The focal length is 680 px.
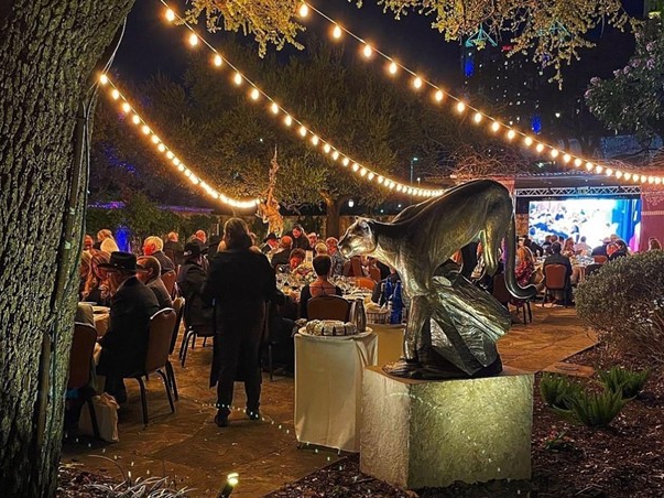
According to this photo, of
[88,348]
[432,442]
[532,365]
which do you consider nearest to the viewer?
[432,442]

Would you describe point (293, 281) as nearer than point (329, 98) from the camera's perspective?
Yes

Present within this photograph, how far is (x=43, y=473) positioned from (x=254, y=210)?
21.5 metres

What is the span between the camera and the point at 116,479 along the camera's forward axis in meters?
3.76

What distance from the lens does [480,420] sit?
372 cm

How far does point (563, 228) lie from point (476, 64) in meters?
7.39

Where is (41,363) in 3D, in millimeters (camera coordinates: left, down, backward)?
(922, 362, -2150)

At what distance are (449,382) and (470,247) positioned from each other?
885 millimetres

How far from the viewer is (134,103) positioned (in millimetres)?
19253

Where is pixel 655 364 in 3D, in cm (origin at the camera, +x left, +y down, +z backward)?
(-302, 107, -640)

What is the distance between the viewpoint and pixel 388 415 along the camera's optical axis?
12.1ft

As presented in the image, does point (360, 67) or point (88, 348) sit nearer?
point (88, 348)

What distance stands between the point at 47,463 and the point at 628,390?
4588 millimetres

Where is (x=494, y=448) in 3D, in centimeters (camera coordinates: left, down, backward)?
(-90, 110, -376)

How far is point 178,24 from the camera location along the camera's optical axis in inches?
226

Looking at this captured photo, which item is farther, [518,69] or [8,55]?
[518,69]

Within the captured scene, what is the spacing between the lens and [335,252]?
9963 mm

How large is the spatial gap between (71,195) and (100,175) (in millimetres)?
19725

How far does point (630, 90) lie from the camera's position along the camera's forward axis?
48.4 feet

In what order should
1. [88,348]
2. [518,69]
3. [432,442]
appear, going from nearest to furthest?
[432,442] < [88,348] < [518,69]

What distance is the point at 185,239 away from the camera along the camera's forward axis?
19880mm

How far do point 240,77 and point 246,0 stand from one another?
281cm

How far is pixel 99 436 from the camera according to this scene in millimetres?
4561
